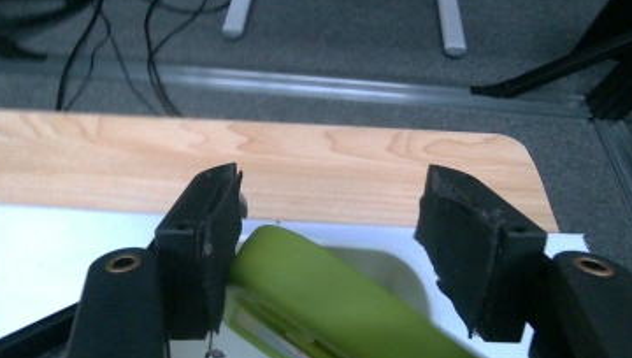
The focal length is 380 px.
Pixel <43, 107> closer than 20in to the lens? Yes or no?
no

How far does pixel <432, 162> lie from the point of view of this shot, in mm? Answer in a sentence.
The depth of pixel <432, 162> is 310mm.

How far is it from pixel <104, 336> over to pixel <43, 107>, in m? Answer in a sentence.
The real-world distance between pixel <104, 336> and pixel <43, 107> is approximately 1.314m.

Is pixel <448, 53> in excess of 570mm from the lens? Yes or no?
yes

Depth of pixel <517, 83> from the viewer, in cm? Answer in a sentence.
The camera is separated from pixel <517, 83> by 114.8cm.

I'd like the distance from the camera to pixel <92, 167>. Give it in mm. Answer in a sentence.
The camera sees pixel <92, 167> at a depth of 285mm.

